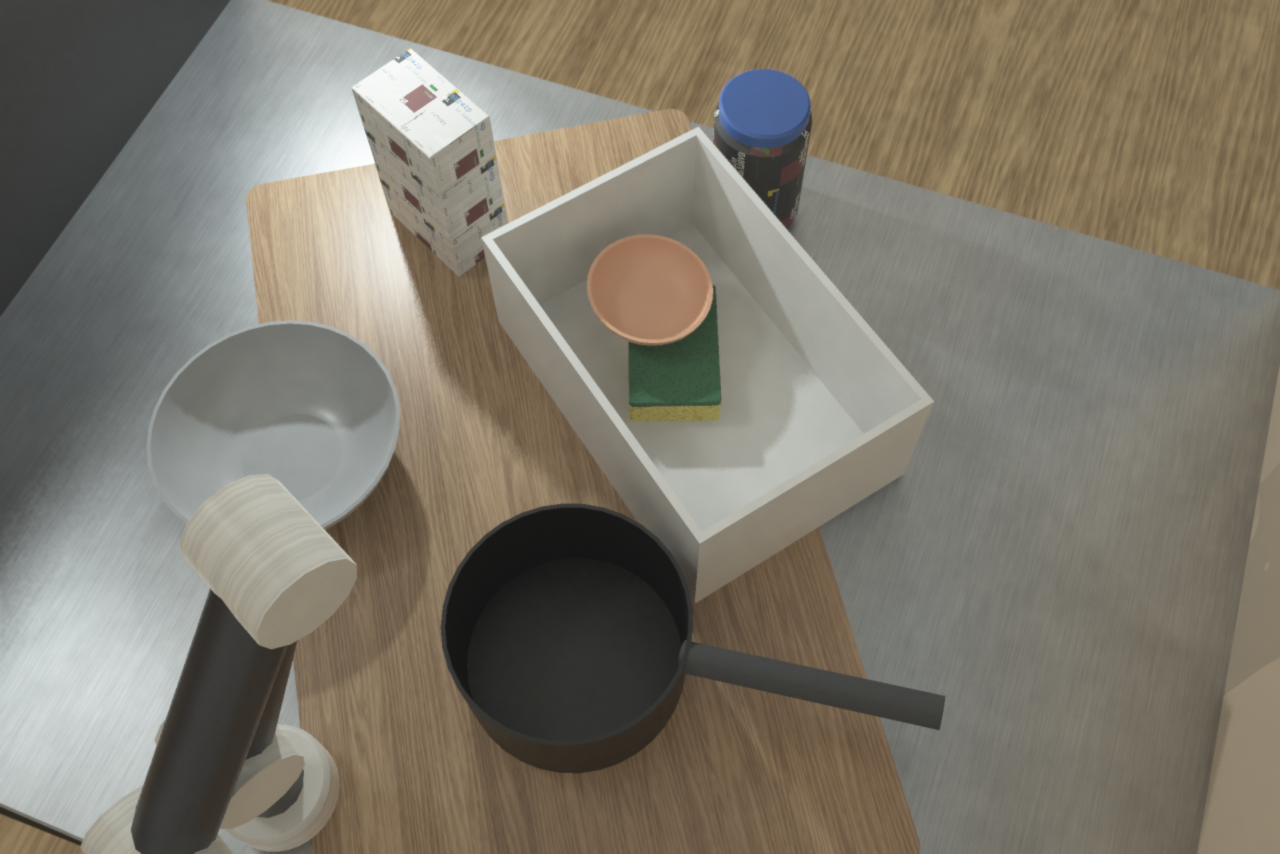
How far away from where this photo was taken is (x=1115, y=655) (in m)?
0.921

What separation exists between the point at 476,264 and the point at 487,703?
39.0cm

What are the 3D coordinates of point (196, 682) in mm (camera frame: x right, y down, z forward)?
(-232, 134, 653)

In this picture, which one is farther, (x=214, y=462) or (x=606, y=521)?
(x=214, y=462)

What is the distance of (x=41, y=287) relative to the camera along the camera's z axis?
1.083 m

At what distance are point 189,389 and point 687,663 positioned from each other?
459 mm

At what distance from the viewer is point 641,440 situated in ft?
3.290

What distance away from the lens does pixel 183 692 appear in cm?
66.1

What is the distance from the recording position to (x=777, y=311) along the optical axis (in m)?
1.033

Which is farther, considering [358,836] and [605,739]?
[358,836]

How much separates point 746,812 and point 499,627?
0.224 metres

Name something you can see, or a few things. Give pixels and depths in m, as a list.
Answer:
- pot [604, 643]: 0.924 m
- jar [766, 136]: 0.977 m

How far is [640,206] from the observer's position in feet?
3.389

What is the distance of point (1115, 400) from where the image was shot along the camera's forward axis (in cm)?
102.0

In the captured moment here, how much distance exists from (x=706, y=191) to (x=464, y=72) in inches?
12.10

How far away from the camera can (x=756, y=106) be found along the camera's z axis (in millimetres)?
990

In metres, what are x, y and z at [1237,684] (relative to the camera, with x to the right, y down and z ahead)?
(0.425, 0.183, 0.886)

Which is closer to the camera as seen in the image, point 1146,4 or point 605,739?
point 605,739
